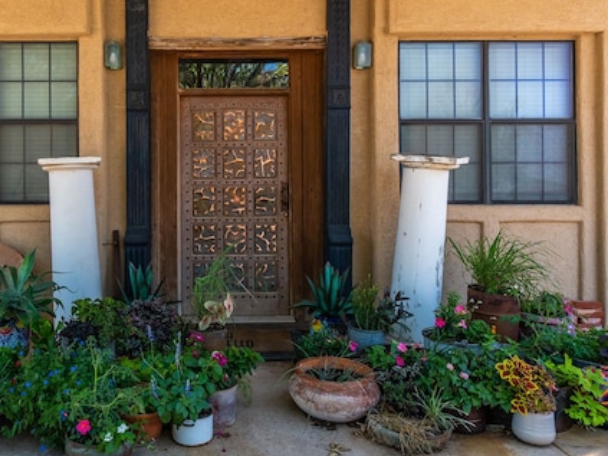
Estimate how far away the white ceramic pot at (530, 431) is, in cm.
323.6
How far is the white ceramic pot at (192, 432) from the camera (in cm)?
321.9
